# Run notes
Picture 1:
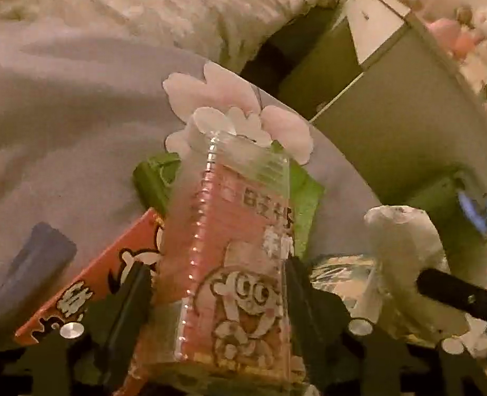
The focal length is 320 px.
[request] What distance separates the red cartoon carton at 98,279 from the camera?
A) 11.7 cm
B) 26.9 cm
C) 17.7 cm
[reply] A)
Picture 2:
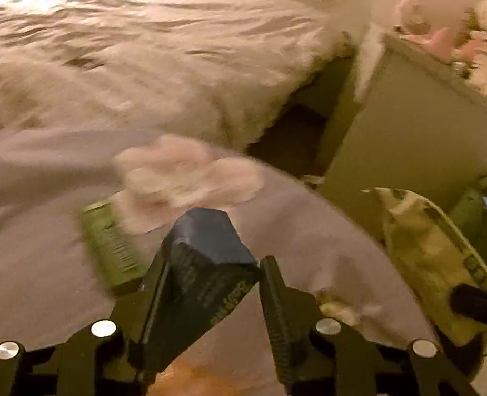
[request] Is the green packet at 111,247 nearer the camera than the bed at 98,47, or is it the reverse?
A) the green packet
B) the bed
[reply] A)
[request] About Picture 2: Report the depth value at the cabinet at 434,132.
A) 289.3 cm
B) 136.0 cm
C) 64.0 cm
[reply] C)
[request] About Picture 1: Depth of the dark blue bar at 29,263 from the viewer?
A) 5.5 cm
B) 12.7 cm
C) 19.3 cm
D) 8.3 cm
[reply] B)
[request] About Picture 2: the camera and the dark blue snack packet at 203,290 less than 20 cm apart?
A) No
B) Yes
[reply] B)
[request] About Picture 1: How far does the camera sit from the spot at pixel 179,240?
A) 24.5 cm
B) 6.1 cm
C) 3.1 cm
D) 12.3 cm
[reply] D)
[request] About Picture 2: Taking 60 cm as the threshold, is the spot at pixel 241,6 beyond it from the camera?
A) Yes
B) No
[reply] A)
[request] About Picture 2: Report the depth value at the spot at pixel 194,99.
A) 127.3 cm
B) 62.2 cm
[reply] B)
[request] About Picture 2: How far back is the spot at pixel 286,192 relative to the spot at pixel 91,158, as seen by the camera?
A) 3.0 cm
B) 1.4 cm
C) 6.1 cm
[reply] C)
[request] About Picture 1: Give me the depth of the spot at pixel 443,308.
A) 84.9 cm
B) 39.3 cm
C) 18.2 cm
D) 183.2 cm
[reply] C)
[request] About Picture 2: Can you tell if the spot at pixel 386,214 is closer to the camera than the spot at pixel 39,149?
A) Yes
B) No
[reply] A)
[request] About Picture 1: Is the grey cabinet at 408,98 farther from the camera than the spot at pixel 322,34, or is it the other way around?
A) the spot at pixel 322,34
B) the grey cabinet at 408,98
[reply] A)
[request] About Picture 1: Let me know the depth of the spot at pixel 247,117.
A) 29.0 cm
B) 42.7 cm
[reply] A)
